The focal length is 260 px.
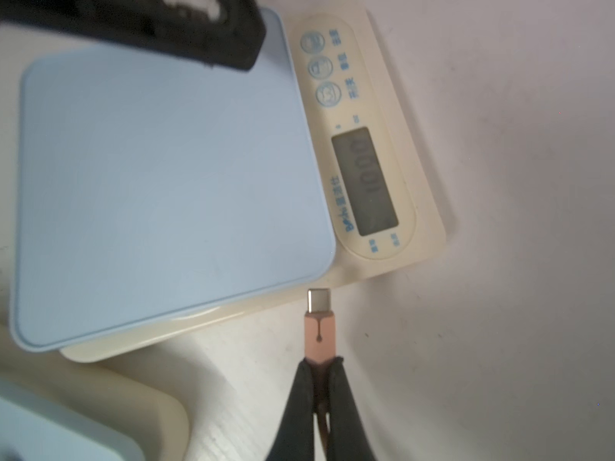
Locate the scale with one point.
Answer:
(172, 179)

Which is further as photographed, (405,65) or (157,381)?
(405,65)

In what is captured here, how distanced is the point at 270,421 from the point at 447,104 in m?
0.178

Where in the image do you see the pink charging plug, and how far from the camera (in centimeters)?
(320, 331), 8.3 centimeters

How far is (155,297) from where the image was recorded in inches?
4.01

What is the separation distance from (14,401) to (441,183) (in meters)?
0.197

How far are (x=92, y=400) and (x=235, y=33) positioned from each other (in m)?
0.136

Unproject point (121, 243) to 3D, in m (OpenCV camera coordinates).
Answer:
(-0.073, 0.005, 0.106)

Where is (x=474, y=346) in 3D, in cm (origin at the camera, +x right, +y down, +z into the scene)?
(8.0, 5.2, 12.1)

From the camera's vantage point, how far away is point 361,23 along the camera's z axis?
152mm

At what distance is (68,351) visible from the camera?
0.111 meters

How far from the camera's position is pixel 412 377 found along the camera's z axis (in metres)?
0.120

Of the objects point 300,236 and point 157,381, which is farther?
point 157,381

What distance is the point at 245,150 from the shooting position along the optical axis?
109 mm

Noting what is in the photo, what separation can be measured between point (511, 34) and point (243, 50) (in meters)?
0.167

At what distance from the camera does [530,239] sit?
12.7 cm

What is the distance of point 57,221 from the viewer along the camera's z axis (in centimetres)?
10.8

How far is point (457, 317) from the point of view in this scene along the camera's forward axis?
4.85 inches

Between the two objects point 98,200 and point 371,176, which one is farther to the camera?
point 371,176
